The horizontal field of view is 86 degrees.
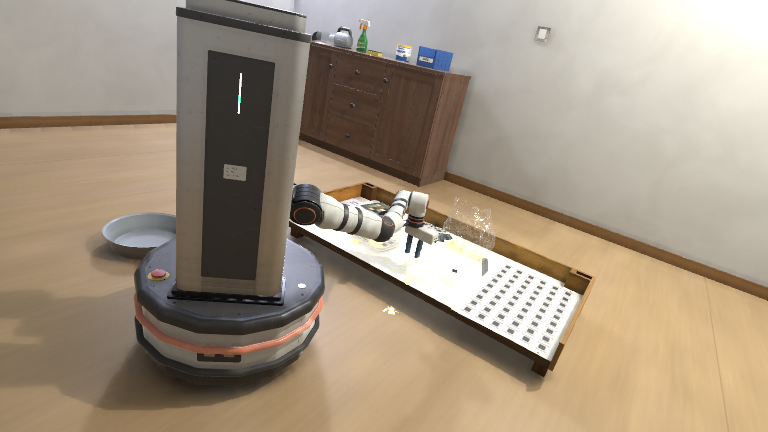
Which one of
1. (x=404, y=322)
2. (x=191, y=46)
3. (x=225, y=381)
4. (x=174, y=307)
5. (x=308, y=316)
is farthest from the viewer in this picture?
(x=404, y=322)

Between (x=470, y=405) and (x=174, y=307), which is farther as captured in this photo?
(x=470, y=405)

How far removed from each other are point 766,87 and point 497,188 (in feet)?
5.043

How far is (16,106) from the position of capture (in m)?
2.470

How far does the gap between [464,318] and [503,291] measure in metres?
0.279

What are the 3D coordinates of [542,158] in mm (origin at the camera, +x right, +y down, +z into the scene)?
(1090, -395, 2832)

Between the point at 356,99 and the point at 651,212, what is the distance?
211.8 cm

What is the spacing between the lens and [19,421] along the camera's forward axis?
88.7 centimetres

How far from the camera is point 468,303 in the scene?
147.9 cm

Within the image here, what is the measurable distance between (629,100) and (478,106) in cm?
95.6

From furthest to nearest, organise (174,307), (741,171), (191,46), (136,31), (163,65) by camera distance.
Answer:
(163,65) → (136,31) → (741,171) → (174,307) → (191,46)

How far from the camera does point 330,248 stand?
1713 mm

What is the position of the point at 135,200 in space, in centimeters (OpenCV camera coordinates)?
(-116.7, -7.3, 193.4)

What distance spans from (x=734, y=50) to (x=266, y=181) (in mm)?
2576

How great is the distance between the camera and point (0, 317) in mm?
1138

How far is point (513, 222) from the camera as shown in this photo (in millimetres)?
2674

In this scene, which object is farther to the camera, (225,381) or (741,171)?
(741,171)

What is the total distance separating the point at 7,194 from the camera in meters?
1.757

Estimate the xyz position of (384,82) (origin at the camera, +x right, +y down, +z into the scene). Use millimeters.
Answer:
(4, -938, 2895)

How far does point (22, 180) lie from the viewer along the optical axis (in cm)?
189.9

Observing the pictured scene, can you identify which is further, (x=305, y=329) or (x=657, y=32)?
(x=657, y=32)

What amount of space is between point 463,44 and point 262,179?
2.521 m

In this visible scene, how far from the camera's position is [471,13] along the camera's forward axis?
289.9 centimetres
